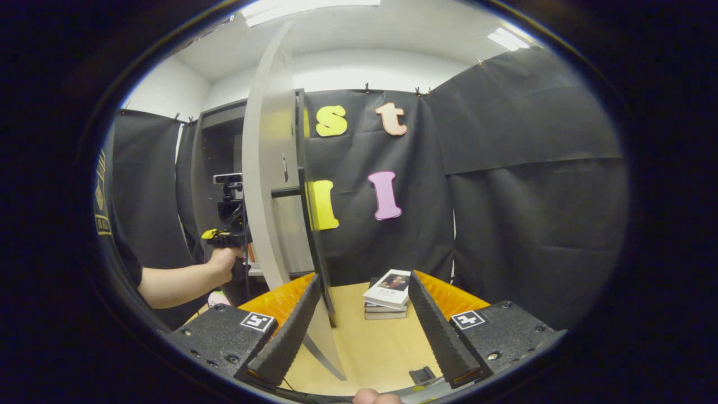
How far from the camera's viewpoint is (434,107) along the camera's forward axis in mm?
860

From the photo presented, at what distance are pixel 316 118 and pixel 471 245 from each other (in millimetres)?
1209

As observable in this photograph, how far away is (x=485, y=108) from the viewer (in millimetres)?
551

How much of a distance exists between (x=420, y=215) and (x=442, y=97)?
0.83 m

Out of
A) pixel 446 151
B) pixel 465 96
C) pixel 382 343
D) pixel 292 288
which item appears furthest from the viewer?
pixel 446 151

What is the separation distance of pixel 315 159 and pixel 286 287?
3.022 ft

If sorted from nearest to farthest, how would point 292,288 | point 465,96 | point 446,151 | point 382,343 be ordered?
point 292,288 → point 382,343 → point 465,96 → point 446,151

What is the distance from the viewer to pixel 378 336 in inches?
19.26

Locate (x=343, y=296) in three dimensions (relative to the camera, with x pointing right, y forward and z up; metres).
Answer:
(-0.049, 0.799, -0.409)

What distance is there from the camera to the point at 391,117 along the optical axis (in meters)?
0.93

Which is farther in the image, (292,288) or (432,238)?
(432,238)

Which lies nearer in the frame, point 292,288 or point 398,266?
point 292,288

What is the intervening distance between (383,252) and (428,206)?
0.39 metres

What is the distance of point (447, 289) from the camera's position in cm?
10.7

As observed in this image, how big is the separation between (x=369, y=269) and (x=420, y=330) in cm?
55.7

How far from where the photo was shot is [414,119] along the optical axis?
923 millimetres

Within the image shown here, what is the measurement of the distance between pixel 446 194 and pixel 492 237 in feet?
1.33

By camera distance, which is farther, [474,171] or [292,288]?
[474,171]

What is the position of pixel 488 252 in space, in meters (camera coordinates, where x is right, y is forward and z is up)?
(0.725, 0.793, -0.200)

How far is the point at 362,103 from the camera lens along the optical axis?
2.988 ft

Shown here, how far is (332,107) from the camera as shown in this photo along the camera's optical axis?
88.7cm

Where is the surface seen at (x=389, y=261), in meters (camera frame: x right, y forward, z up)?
(0.203, 1.014, -0.271)

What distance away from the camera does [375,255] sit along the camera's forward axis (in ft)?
3.28
